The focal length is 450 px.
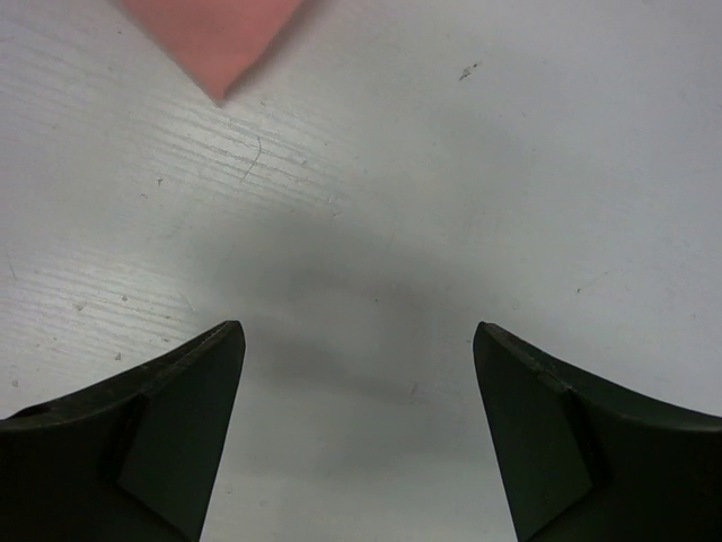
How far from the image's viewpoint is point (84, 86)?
161 mm

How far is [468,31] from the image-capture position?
0.608 feet

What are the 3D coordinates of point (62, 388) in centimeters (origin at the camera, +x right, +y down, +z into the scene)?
(-11.6, 4.7, 17.3)

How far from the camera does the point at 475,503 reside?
217mm

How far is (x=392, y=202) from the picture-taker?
0.189 metres

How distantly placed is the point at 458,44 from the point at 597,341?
15.5cm

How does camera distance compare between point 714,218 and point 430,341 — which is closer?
point 430,341

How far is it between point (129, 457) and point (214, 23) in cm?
15.4

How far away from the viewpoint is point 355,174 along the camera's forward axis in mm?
184

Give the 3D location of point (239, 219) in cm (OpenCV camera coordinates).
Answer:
(-4.7, -2.0, 17.8)

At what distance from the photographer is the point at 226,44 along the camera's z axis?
0.168 m

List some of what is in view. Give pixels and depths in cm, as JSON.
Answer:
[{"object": "salmon shirt", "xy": [214, 40], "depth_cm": 16.7}]

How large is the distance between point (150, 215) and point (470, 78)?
0.469ft

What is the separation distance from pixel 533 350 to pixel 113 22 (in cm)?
17.9

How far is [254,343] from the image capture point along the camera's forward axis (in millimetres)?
186

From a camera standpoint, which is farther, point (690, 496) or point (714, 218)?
point (714, 218)

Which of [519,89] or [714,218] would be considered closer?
[519,89]

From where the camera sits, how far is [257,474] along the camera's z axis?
19.4cm
